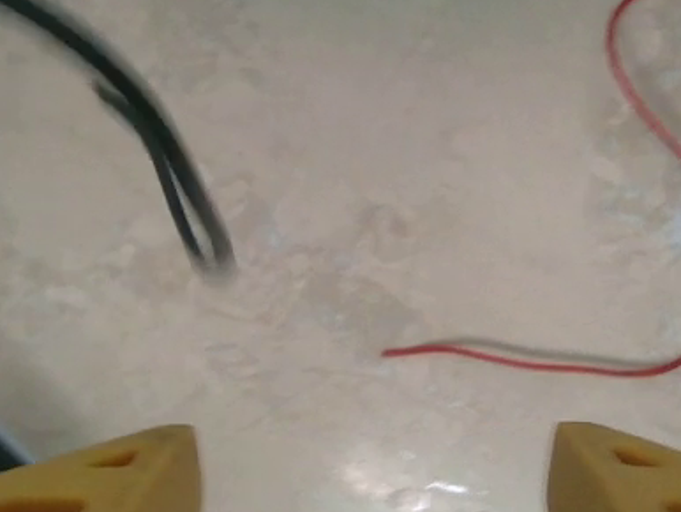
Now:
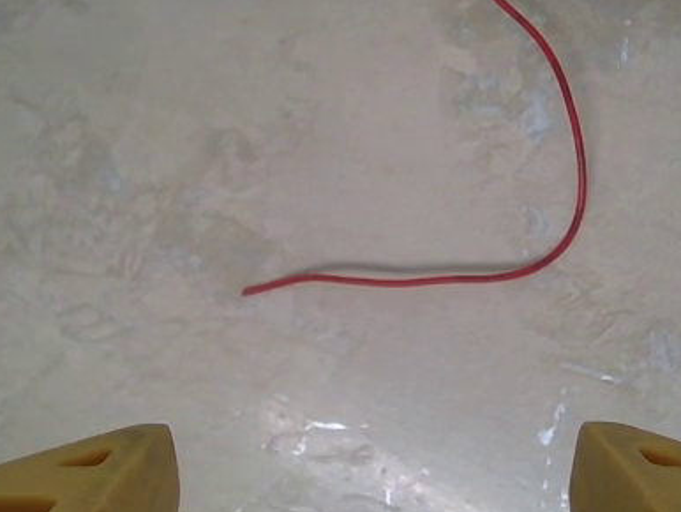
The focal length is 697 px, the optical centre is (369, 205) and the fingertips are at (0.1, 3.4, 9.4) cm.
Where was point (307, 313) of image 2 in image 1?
[441, 381]
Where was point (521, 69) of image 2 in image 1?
[665, 185]
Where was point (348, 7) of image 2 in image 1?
[506, 110]
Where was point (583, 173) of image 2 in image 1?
out of view
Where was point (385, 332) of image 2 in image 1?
[513, 409]
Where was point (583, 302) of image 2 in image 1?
out of view
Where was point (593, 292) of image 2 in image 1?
out of view
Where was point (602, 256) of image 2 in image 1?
out of view
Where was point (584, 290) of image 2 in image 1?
out of view
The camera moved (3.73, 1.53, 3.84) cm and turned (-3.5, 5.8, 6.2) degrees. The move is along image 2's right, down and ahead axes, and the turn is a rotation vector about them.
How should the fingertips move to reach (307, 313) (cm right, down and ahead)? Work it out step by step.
In image 1: (441, 381)
Lens distortion: small
Without the rotation = (441, 381) rotated by (3.5, -5.8, -6.2) degrees = (386, 331)
Disparity in x = 386 - 307 = 79 px
Pixels from centre = 386 - 369 = 17 px
Depth = (focal length * move right - pixels from centre * move ahead) / disparity = (697 * 3.73 - 17 * 3.84) / 79 = (2599.81 - 65.28) / 79 = 2534.53 / 79 = 32.1 cm
Right of the camera = (x - centre x) * depth / focal length = (307 - 369) * 32.1 / 697 = -2.9 cm
Down from the camera = (y - centre y) * depth / focal length = (313 - 205) * 32.1 / 697 = 5.0 cm
Offset = (right, down, depth) - fingertips = (-2.9, 5.0, 32.1) - (0.1, 3.4, 9.4) = (-3.0, 1.6, 22.7) cm
Between the fingers? no
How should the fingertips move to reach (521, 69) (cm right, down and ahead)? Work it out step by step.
In image 1: (665, 185)
Lens distortion: small
Without the rotation = (665, 185) rotated by (3.5, -5.8, -6.2) degrees = (580, 117)
Disparity in x = 580 - 521 = 59 px
Pixels from centre = 580 - 369 = 211 px
Depth = (focal length * move right - pixels from centre * move ahead) / disparity = (697 * 3.73 - 211 * 3.84) / 59 = (2599.81 - 810.24) / 59 = 1789.57 / 59 = 30.3 cm
Right of the camera = (x - centre x) * depth / focal length = (521 - 369) * 30.3 / 697 = 6.6 cm
Down from the camera = (y - centre y) * depth / focal length = (69 - 205) * 30.3 / 697 = -5.9 cm
Offset = (right, down, depth) - fingertips = (6.6, -5.9, 30.3) - (0.1, 3.4, 9.4) = (6.5, -9.3, 20.9) cm
Between the fingers? no
